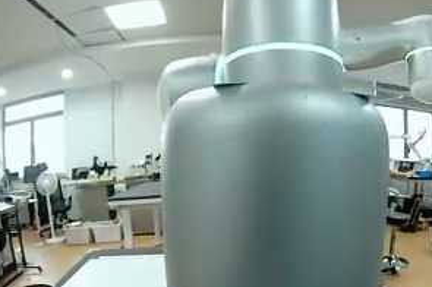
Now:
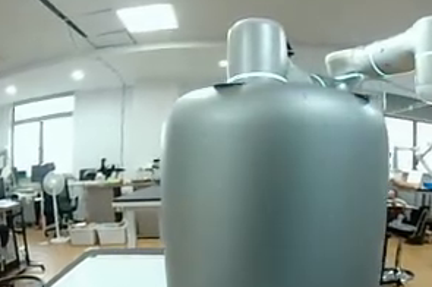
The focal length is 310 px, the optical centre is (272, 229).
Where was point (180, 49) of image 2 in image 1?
[169, 44]
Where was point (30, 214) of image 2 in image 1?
[24, 216]
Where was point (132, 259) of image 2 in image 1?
[134, 260]
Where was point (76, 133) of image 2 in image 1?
[67, 132]
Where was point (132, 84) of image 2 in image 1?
[121, 80]
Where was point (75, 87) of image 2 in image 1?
[64, 85]
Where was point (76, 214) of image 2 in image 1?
[70, 213]
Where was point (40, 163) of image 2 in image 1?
[32, 163]
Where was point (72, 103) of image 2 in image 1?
[62, 102]
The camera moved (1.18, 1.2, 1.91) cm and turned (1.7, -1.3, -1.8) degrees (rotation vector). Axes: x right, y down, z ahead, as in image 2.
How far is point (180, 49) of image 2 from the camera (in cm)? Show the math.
Match in image 1: (169, 44)
Lens distortion: too large to triangulate
Depth by eye ~ 343.1 cm
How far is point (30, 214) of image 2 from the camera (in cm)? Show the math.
Match in image 1: (24, 216)
Lens distortion: too large to triangulate
Depth by eye ~ 434.2 cm
